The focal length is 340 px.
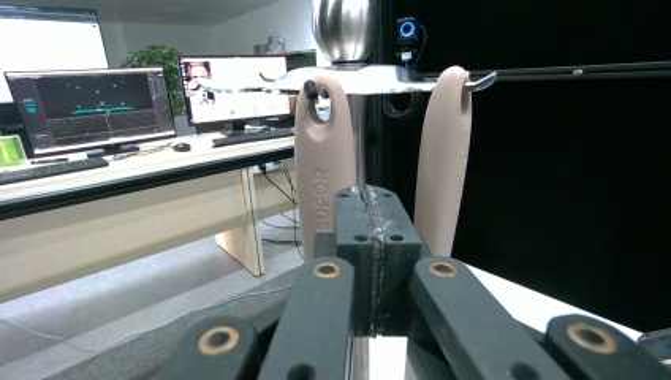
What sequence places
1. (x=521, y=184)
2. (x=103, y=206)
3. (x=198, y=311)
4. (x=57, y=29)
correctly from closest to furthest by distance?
(x=521, y=184)
(x=103, y=206)
(x=198, y=311)
(x=57, y=29)

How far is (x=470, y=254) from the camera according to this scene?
1481 mm

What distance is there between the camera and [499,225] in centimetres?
134.9

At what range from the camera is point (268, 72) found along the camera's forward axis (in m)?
2.01

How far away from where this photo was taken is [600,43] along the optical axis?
988mm

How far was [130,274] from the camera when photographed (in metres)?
2.07

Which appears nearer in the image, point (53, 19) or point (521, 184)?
point (521, 184)

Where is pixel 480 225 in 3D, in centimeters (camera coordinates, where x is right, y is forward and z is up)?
(59.7, 141.0, -14.3)

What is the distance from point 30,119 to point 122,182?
3.001 feet

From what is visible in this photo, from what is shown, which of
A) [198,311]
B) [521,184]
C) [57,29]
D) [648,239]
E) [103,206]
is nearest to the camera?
[648,239]

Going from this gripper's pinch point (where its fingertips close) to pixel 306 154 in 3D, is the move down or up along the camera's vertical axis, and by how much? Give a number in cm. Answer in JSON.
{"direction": "up", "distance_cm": 2.0}

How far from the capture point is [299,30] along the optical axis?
5.23m

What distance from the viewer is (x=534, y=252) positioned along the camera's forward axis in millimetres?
1273

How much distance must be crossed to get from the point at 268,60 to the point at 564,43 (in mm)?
1476

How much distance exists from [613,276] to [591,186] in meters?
0.30

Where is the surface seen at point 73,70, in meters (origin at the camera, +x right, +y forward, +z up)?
(-1.166, 1.517, 0.537)

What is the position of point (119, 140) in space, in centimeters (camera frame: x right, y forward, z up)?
(-107.4, 169.8, 25.3)

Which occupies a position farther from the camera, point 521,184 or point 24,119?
point 24,119

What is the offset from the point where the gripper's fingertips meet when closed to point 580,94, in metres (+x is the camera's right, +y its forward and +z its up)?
(0.748, 0.940, 0.307)

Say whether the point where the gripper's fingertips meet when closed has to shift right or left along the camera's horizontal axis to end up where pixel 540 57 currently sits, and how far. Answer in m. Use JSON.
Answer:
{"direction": "right", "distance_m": 0.656}

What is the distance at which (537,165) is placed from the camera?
1.19 metres

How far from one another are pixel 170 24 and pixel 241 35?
4.019 feet

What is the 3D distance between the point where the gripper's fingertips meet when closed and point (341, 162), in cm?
2.1

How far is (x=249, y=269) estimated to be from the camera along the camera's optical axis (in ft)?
6.70

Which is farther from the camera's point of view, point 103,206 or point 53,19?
point 53,19

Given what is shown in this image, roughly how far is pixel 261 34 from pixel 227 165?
17.177 feet

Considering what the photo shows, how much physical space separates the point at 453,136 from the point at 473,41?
1.30 metres
